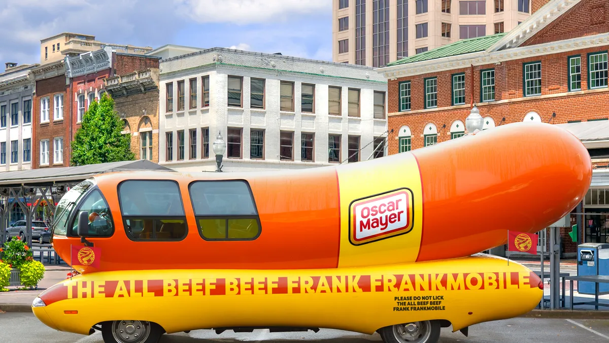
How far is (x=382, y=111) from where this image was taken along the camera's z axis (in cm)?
5159

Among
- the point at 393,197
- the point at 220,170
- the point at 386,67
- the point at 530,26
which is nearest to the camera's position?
the point at 393,197

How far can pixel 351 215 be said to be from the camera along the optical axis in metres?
10.4

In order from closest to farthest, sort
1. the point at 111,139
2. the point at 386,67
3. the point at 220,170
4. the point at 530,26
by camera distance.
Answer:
the point at 220,170, the point at 530,26, the point at 386,67, the point at 111,139

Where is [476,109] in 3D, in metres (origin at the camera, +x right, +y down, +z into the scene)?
(5.58, -2.01, 25.56)

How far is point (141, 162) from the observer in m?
25.3

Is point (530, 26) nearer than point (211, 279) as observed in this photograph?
No

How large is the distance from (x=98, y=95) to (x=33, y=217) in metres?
11.9

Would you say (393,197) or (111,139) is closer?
(393,197)

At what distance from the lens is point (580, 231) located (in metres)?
32.3

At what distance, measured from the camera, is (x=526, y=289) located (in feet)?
34.6

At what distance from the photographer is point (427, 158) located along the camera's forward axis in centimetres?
1060

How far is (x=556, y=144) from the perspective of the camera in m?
10.4

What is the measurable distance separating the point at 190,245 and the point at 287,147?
38042mm

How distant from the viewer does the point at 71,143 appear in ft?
172

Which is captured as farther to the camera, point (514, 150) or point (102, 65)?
point (102, 65)

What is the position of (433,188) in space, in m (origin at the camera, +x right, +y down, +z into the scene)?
(1.70, 0.23, 10.35)

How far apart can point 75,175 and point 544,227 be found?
653 inches

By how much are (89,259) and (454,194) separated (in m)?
4.83

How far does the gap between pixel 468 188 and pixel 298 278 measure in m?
2.54

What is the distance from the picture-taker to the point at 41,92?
62094 mm

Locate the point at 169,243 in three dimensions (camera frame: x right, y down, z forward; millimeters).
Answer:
(-1777, 947, 10336)

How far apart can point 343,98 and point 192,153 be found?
33.5 ft
